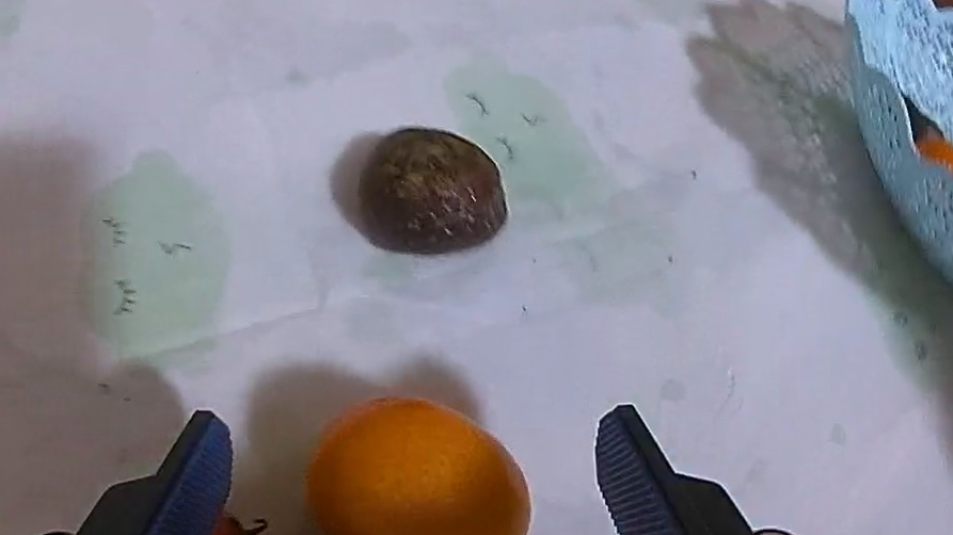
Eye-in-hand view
would the orange near (417, 495) travel farther from the camera or closer to it on its way to the dark brown round fruit near (434, 191)?
Farther
Quick one: the dark brown round fruit near (434, 191) wider than 2 centimetres? True or false?
True
The dark brown round fruit near (434, 191) stays where it is. Does the orange near (417, 495) need to move up or down in the image to get there?
Up
